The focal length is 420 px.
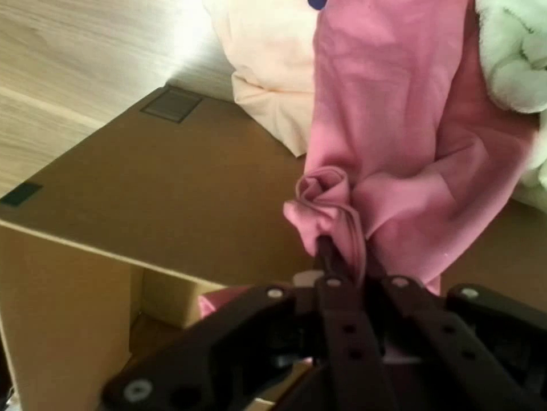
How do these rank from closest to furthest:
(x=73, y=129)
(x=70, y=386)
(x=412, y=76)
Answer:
(x=412, y=76) < (x=70, y=386) < (x=73, y=129)

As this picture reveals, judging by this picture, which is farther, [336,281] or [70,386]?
[70,386]

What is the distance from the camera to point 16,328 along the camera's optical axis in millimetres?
280

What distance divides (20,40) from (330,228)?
1.464 ft

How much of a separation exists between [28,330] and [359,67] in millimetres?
282

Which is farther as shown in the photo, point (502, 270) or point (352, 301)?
point (502, 270)

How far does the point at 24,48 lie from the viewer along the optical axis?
0.446 metres

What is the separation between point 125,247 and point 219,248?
53 millimetres

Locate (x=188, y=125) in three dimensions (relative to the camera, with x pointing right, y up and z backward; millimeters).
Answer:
(-76, 72, -377)

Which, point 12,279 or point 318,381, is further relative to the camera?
point 12,279

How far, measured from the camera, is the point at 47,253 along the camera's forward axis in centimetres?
29.2

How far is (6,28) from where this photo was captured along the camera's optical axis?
0.437m

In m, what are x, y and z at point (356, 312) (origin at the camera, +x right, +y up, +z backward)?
(0.021, -0.027, -0.105)

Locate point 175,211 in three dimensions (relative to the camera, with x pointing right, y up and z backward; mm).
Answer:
(-62, -4, -266)

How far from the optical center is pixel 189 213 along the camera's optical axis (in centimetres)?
26.7

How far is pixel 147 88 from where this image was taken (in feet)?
1.474

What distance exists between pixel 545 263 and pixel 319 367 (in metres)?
0.292

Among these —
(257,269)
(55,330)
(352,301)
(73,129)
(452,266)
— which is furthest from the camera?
(73,129)

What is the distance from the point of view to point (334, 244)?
158 millimetres

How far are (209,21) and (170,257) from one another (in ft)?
0.887

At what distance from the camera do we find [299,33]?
13.73 inches

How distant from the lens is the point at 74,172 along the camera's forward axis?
27.5 centimetres

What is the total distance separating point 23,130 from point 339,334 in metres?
0.525
